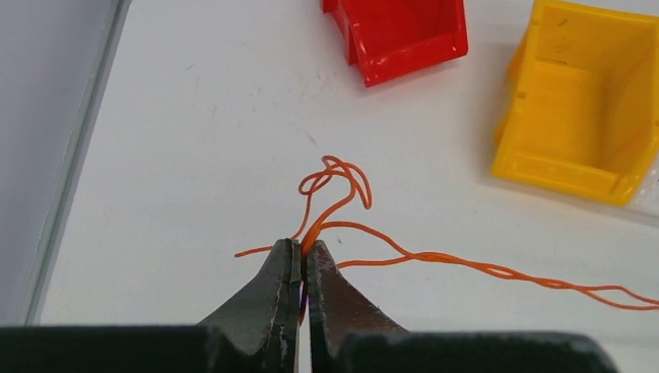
In terms of distance to the camera, between pixel (618, 151) and pixel (390, 92) the larger belongs to pixel (390, 92).
Relative to the camera, pixel (380, 282) sits at a depth of 41.4 cm.
The depth of pixel (346, 107) is 50.1 cm.
In the real scene, pixel (618, 151) and pixel (367, 79) are separated by 25.2 cm, point to point.
By my estimate, pixel (368, 165) is 46.7 cm from the camera.
The distance between the lens and pixel (367, 79) is 47.3 cm.
The estimated depth of pixel (623, 267) from the camera is 40.5 cm.
